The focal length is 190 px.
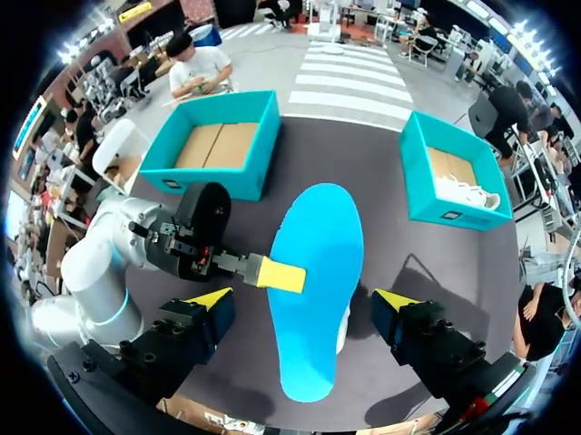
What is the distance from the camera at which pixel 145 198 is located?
512 millimetres

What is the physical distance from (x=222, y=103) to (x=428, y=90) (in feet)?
10.023

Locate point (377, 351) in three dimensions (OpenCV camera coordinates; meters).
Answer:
(0.181, 0.315, 0.367)

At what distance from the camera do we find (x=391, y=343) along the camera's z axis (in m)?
0.074

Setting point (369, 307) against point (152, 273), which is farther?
point (152, 273)

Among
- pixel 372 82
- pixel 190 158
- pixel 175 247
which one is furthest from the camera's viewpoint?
pixel 372 82

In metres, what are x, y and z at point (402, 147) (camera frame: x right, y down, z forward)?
(0.318, -0.244, 0.521)

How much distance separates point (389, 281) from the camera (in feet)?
1.383

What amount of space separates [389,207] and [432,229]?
0.150 meters

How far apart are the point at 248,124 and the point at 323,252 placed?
58.2cm

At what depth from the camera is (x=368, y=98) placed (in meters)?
1.724

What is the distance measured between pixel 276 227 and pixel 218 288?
217 millimetres

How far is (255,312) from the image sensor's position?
0.407m

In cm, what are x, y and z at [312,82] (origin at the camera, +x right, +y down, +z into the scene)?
(11.0, -166.6, 182.5)

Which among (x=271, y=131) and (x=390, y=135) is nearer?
(x=271, y=131)

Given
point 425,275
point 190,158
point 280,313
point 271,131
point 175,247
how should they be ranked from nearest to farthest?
1. point 175,247
2. point 280,313
3. point 425,275
4. point 271,131
5. point 190,158

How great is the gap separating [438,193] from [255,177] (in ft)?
1.503

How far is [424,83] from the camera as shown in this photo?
1957mm

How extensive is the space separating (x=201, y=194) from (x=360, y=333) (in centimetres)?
43.3

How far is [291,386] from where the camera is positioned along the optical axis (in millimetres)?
156

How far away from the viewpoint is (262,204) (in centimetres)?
49.1

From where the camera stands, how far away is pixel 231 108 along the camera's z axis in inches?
20.17

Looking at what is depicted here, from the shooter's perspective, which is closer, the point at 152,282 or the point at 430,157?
the point at 152,282
